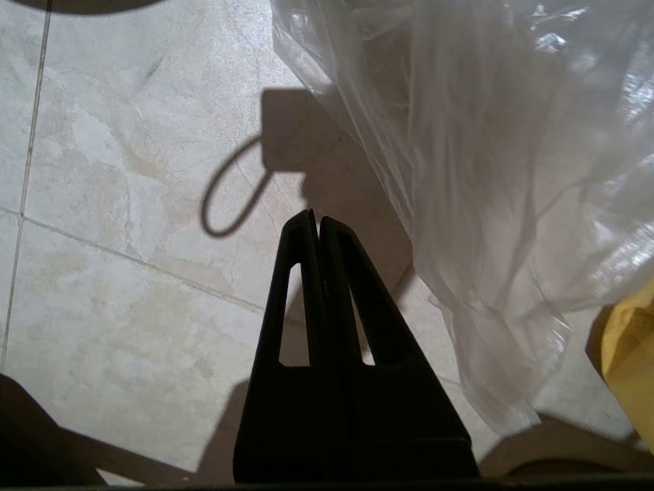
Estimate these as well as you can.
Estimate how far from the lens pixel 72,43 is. 10.9 in
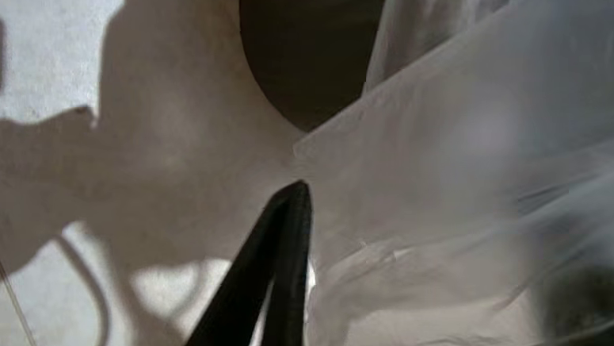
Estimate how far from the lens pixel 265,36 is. 15.2 in
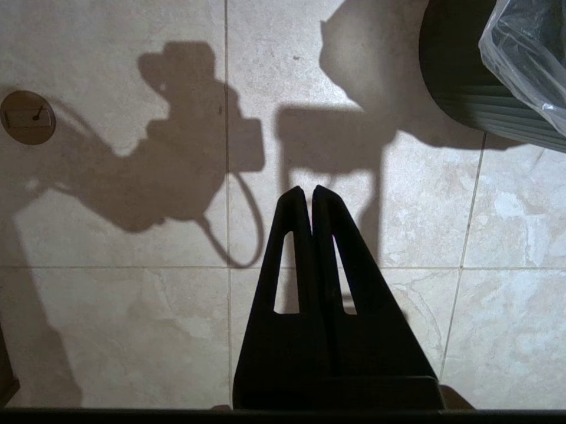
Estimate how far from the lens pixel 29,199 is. 17.4 in
